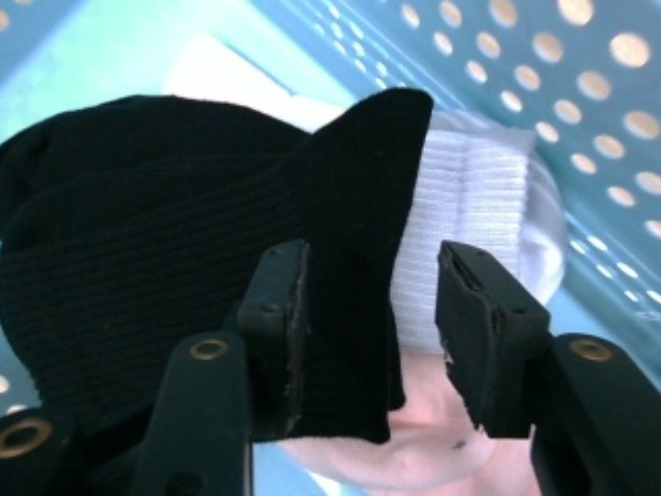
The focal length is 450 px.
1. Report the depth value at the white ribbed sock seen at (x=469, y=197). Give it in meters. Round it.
around 0.14 m
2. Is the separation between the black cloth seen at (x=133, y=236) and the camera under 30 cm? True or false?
true
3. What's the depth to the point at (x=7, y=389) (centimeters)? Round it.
around 16 cm
